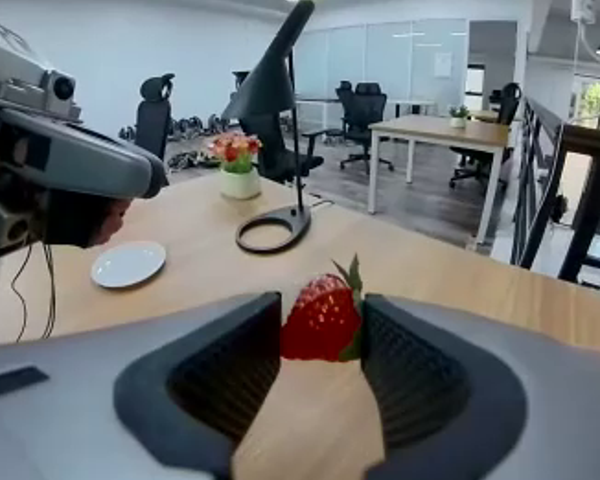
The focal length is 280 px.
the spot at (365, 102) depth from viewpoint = 3.28 metres.
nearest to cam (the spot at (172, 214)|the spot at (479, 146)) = The spot at (172, 214).
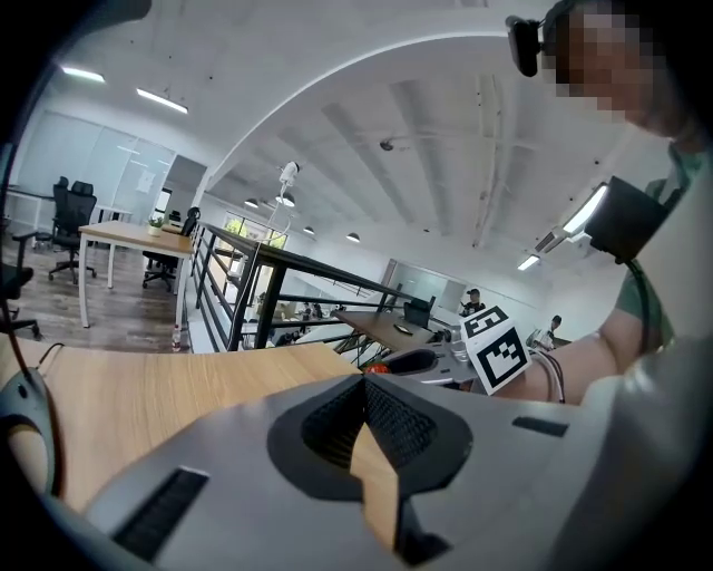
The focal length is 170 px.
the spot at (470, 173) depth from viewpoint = 2.54 metres.
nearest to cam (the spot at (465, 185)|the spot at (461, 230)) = The spot at (465, 185).
